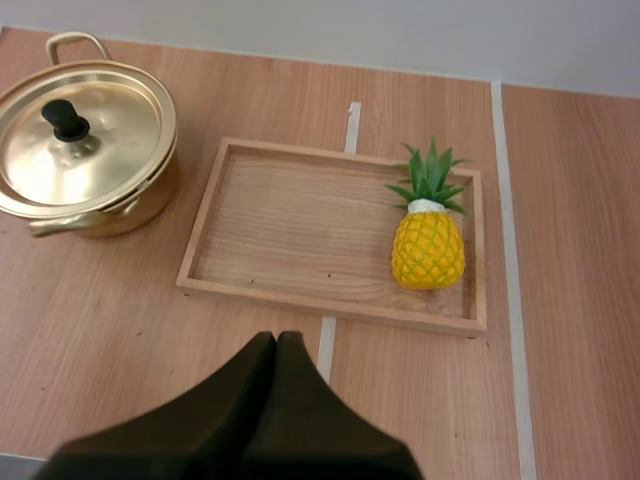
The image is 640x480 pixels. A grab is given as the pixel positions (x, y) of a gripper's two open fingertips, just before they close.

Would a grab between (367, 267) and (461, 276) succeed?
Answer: No

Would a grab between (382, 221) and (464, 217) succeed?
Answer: Yes

